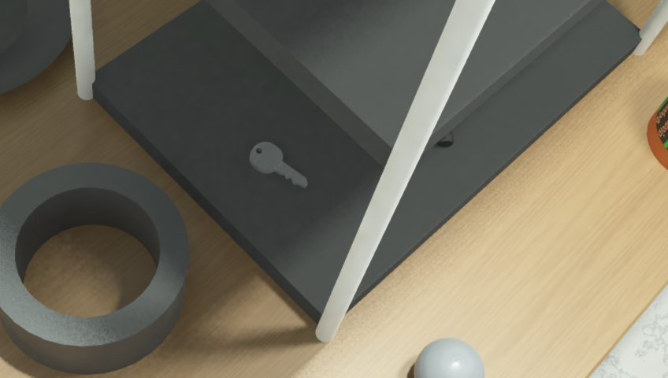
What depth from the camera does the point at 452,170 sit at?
66.6 centimetres

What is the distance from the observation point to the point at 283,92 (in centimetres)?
67.2

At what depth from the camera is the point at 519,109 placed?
69.6 cm

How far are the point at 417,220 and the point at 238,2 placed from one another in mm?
230

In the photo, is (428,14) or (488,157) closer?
(428,14)

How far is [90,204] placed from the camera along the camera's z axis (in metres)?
0.605

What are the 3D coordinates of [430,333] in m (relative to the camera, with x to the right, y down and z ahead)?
(0.057, 0.086, 0.631)

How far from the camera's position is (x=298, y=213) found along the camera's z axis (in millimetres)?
635

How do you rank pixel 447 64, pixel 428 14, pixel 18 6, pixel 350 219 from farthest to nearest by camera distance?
pixel 18 6 > pixel 350 219 > pixel 428 14 > pixel 447 64

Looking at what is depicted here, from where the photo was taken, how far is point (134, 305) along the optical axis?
22.03 inches

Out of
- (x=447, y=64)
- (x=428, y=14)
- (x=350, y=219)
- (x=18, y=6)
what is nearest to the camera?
(x=447, y=64)

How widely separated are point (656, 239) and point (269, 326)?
260mm

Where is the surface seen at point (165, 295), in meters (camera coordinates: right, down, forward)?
(-0.090, 0.057, 0.565)

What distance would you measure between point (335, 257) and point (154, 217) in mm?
110

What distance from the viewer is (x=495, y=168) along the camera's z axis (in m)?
0.672

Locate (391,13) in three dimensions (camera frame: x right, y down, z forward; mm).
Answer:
(25, -78, 471)

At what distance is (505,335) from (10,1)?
378 millimetres

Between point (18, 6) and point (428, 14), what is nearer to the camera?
point (428, 14)

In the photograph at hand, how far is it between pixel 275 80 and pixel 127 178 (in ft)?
0.426

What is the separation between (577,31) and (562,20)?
259 mm

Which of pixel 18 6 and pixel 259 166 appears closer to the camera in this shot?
pixel 259 166

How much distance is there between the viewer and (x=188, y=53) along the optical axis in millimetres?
674

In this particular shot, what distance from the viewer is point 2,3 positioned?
26.95 inches
